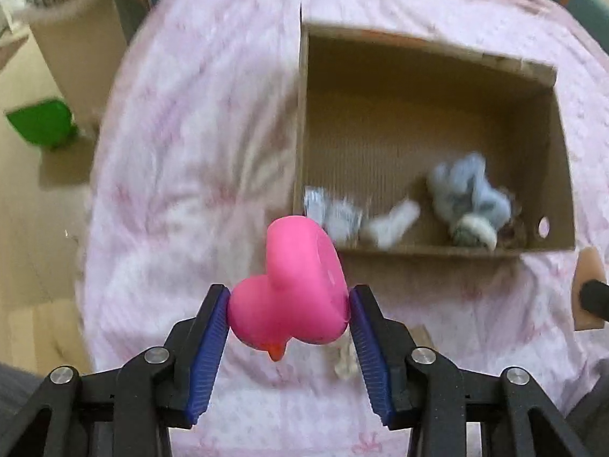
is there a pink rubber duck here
yes
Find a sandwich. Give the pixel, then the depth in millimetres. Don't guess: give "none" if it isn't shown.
none
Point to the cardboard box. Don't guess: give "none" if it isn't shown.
(427, 251)
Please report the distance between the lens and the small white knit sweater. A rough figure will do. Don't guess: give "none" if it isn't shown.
none
